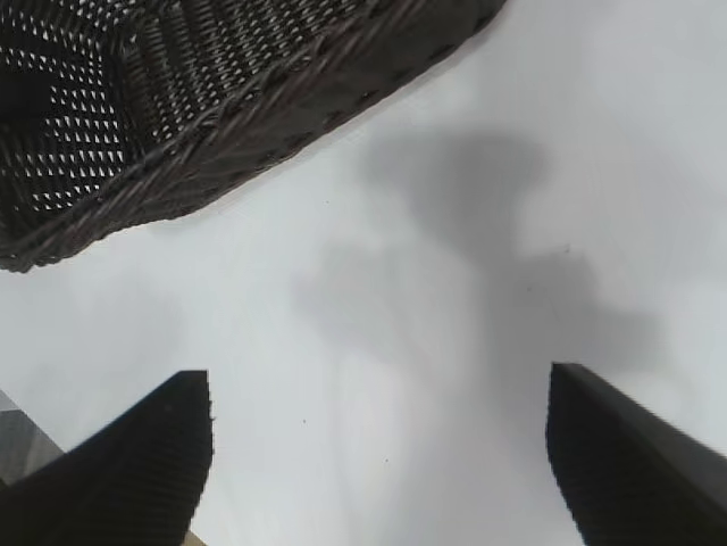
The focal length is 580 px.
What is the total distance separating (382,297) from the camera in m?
0.319

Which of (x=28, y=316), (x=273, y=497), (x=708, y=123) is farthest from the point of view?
(x=28, y=316)

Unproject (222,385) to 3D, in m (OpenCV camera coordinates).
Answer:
(-0.098, 0.084, 0.391)

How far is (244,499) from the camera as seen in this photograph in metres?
0.376

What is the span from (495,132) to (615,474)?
22.1 cm

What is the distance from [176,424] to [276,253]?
0.867ft

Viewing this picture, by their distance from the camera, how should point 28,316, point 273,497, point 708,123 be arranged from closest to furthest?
point 708,123 → point 273,497 → point 28,316

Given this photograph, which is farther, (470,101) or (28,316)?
(28,316)

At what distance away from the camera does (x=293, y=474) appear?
1.164 feet

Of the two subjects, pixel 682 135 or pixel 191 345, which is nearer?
pixel 682 135

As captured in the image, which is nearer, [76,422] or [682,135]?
[682,135]

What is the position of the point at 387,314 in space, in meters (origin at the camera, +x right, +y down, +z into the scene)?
(0.011, 0.030, 0.317)

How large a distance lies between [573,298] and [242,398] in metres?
0.223

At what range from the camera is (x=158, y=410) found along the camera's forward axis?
0.099 meters

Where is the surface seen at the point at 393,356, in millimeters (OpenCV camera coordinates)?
(14, 52, 315)

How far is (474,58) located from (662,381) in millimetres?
176

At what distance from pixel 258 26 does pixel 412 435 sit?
0.265m

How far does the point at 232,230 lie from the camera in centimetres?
38.6

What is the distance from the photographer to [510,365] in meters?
0.277

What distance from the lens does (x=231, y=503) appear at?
1.247 feet

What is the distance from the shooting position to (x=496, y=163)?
288mm

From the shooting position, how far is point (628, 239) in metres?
0.254

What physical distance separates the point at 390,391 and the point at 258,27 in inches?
9.43
